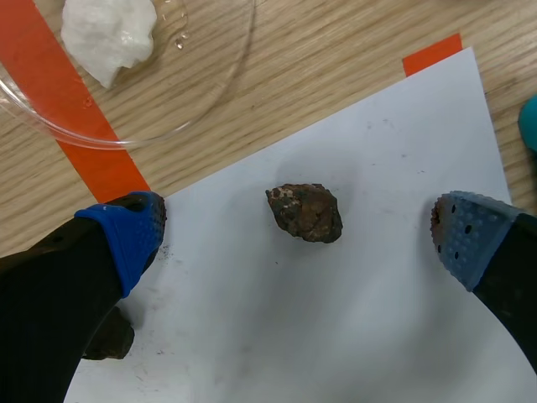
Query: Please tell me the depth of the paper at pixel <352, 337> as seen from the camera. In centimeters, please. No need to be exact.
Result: I'd say 14cm.
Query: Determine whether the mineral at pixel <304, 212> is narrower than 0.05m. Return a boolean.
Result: true
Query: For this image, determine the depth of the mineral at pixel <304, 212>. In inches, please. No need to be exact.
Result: The camera is 4in from the mineral at pixel <304, 212>.
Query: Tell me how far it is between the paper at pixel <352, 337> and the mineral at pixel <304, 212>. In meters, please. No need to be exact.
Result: Around 0.07m, point to point.
